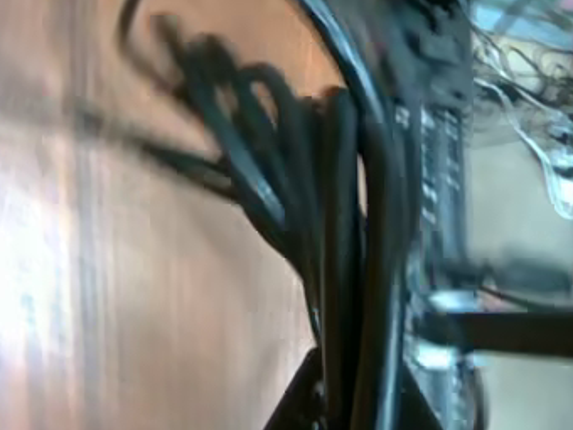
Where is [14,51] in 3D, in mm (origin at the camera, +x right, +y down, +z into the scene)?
(-149, -91, 322)

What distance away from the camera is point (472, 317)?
1.015 feet

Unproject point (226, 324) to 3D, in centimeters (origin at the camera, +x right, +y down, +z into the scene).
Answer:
(-3.3, 6.3, 32.9)

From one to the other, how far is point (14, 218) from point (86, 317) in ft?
0.21

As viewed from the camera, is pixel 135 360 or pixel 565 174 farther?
pixel 565 174

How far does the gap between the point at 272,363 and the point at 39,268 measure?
0.14m

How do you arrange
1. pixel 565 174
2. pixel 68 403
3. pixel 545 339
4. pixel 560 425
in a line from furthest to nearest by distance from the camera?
pixel 565 174
pixel 560 425
pixel 68 403
pixel 545 339

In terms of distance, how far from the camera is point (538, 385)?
50.04 inches

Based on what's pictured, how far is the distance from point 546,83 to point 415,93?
4.330 ft

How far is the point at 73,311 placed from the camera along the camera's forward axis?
1.018 ft

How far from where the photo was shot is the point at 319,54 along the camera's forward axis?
374 millimetres

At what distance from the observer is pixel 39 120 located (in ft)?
1.05

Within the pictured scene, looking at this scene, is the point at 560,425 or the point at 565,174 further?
the point at 565,174

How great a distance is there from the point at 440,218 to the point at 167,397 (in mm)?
196

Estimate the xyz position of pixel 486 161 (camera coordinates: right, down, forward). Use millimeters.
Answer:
(523, -141, 1371)

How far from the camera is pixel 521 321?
10.58 inches

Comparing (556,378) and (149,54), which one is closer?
(149,54)

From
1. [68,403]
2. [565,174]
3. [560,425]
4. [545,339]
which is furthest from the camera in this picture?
[565,174]

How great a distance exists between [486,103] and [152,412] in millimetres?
1305

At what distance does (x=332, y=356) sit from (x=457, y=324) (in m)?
0.26

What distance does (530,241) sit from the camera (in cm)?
136.6

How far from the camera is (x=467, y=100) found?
14.47 inches

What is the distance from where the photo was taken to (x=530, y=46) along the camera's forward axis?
4.820 ft
